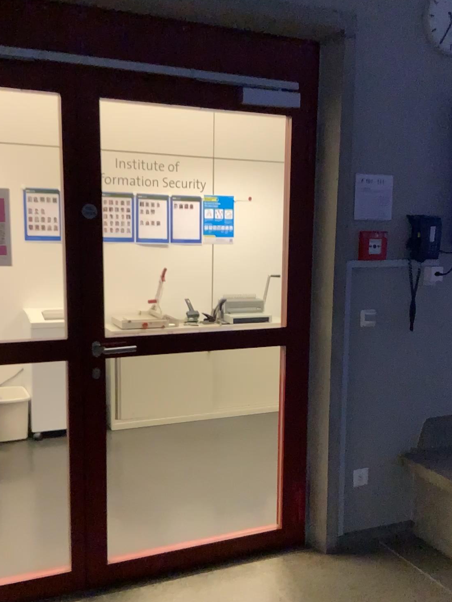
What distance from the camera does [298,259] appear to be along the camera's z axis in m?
3.02

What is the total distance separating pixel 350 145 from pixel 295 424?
1.33 meters

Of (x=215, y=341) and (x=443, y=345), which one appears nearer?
(x=215, y=341)

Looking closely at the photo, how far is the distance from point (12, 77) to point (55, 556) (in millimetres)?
2163

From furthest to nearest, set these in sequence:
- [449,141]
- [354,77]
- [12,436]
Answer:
[12,436], [449,141], [354,77]

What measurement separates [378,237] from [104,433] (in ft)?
5.07

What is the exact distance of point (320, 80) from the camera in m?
2.94

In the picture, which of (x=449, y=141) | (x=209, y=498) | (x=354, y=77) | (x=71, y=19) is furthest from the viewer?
(x=209, y=498)

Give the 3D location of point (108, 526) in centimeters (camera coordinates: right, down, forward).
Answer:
(-60, 115, 331)

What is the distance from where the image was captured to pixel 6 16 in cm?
244

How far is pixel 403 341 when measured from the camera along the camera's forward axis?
10.6ft

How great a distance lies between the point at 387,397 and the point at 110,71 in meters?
1.97

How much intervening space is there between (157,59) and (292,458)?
6.24ft

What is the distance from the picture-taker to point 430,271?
3.22 metres

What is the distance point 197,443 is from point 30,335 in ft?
7.76

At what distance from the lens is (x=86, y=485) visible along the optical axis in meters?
2.76

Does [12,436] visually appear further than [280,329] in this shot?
Yes

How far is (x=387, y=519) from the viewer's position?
10.9 ft

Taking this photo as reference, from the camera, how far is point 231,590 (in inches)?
109

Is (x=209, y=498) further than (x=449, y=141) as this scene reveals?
Yes

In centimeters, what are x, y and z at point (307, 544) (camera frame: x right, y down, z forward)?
(40, 120, 318)

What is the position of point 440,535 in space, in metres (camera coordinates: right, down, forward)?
(1.05, 1.15, 3.15)

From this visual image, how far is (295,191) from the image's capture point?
299 centimetres
